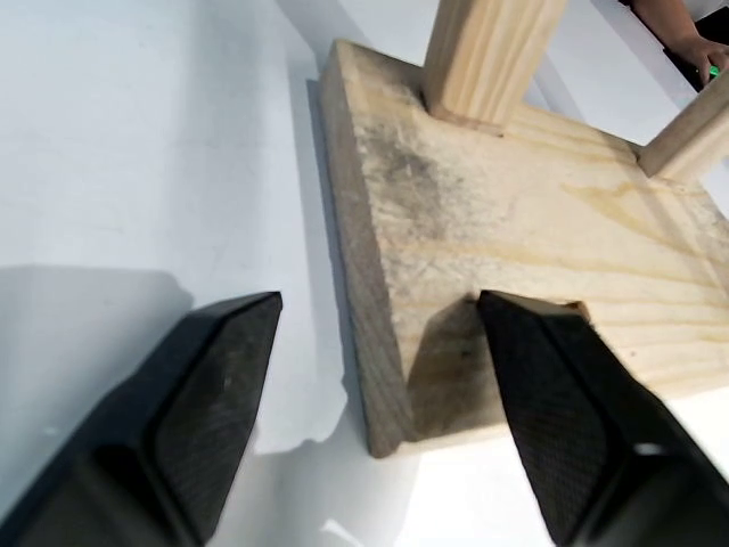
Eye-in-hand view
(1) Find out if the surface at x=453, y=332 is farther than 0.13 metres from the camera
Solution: No
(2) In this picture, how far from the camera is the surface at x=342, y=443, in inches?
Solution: 3.8 inches
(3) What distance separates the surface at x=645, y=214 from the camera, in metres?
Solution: 0.180 metres
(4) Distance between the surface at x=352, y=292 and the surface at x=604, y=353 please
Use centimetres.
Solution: 7.2 centimetres
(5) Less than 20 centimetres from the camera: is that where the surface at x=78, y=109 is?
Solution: Yes
